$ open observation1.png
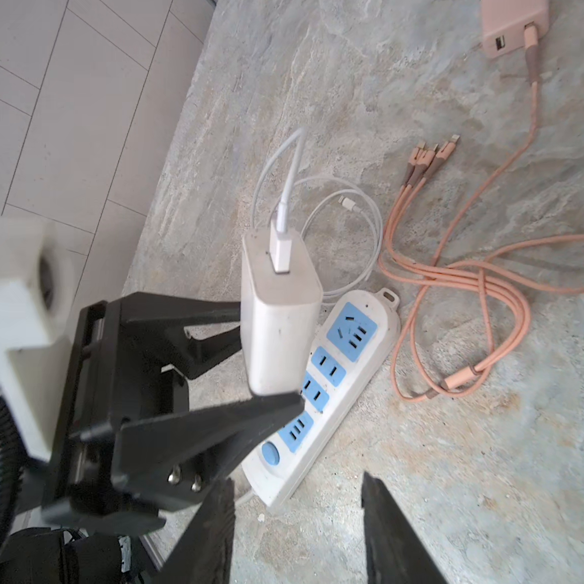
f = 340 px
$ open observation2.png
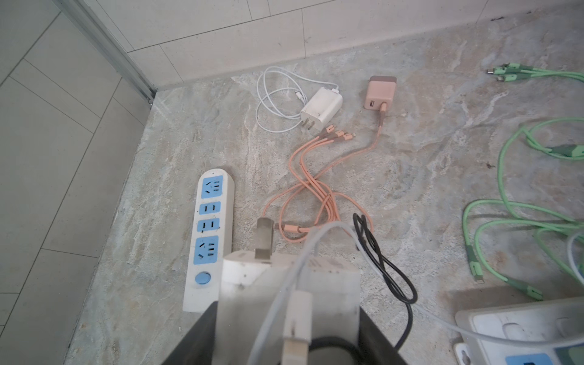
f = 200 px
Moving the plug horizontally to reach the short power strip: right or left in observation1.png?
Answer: Left
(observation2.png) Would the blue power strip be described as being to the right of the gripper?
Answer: Nope
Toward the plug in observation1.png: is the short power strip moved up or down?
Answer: Up
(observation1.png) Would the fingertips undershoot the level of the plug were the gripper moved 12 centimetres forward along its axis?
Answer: Yep
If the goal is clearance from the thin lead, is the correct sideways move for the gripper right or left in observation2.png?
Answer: Left
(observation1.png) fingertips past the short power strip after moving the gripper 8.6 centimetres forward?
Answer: Nope
